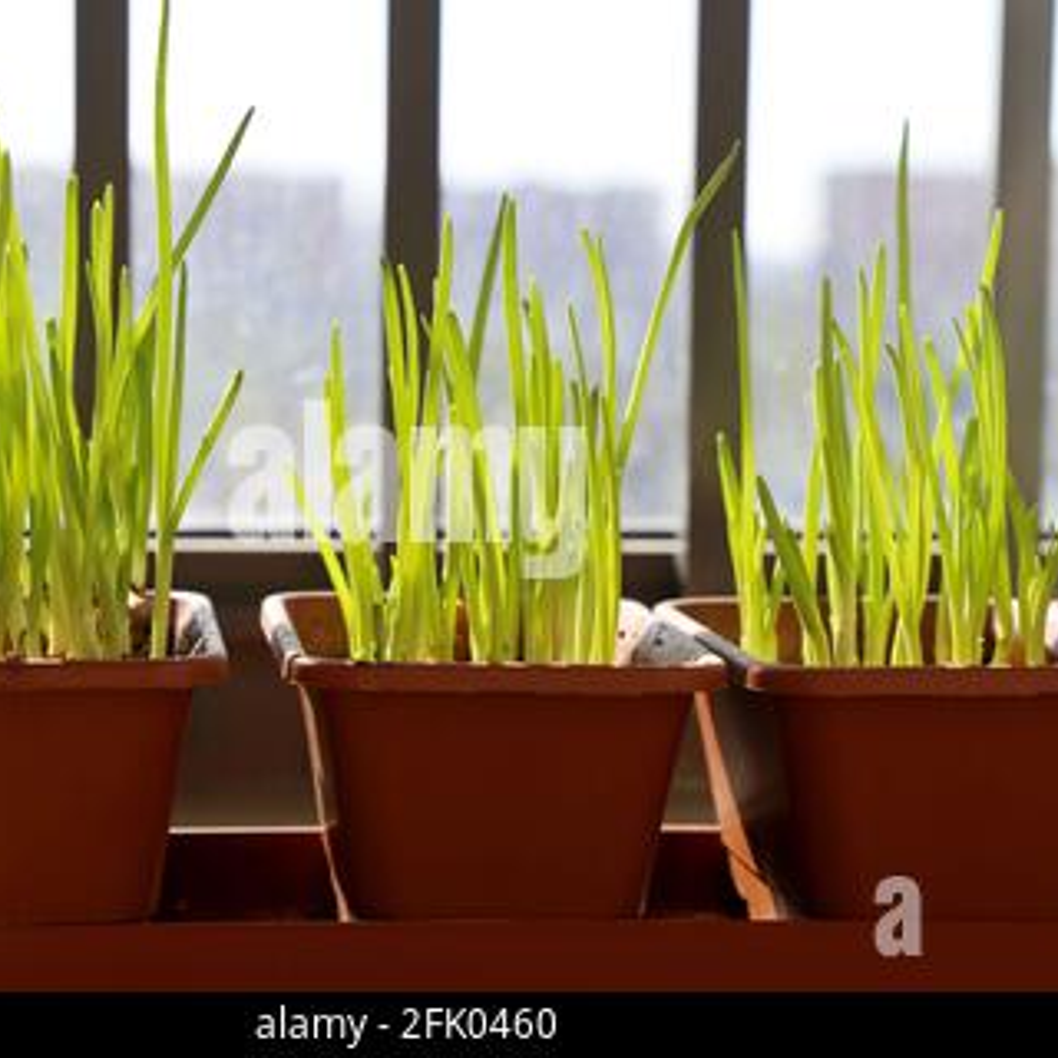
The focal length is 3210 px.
(1) I'd like to know the width of the potted plant at 487,623. Answer in centimetres. Digits only.
Solution: 12.5
(2) So how long's the green plant cluster at 461,474? Answer in centimetres. Digits only.
Solution: 16.5
(3) How far back from the lens is the potted plant at 487,623? Answer in centimetres. Digits only.
Solution: 90.3
